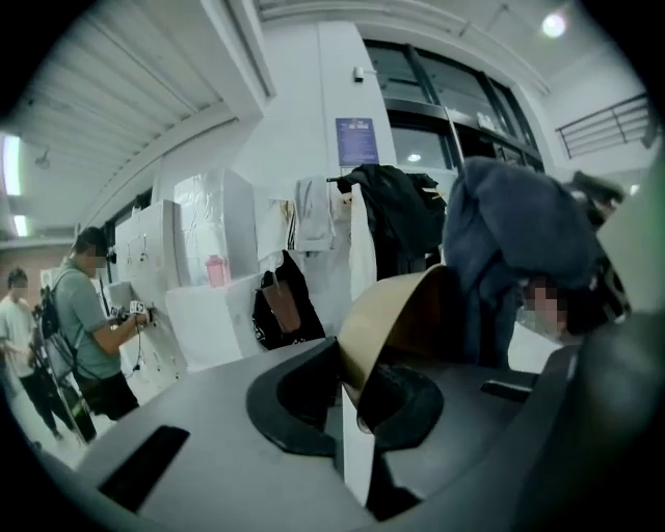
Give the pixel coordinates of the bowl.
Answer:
(400,318)

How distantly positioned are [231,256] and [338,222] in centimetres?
70.2

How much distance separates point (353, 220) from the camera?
28.06 inches

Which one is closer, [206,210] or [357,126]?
[206,210]

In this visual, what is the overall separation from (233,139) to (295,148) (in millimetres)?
594

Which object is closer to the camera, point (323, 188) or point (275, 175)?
point (323, 188)

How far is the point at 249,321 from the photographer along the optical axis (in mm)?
776

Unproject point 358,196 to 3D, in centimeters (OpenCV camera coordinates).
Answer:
(11.2, -32.1, 71.6)

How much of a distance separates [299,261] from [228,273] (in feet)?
1.279

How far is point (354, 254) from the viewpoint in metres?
0.703

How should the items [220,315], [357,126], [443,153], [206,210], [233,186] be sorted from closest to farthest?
1. [220,315]
2. [206,210]
3. [233,186]
4. [357,126]
5. [443,153]

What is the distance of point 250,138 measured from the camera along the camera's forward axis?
3.210 feet

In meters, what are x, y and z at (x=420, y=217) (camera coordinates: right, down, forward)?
(0.391, -0.212, 0.659)

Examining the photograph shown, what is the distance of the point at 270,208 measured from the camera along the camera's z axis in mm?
801

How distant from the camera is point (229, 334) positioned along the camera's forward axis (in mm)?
636

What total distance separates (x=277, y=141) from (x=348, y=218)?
0.830 metres

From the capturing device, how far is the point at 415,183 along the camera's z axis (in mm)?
760

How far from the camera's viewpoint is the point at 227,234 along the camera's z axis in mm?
731
